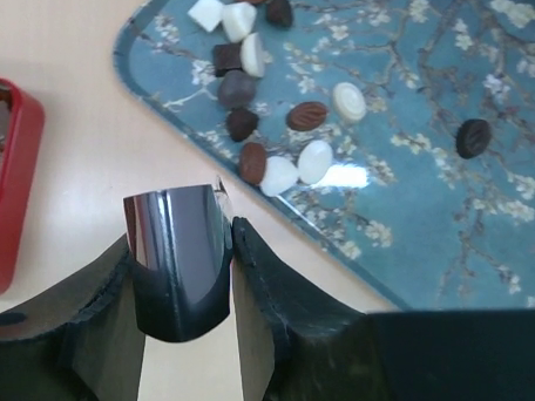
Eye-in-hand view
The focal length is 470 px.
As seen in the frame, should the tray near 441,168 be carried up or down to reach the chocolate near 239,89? up
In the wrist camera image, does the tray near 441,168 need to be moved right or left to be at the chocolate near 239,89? left
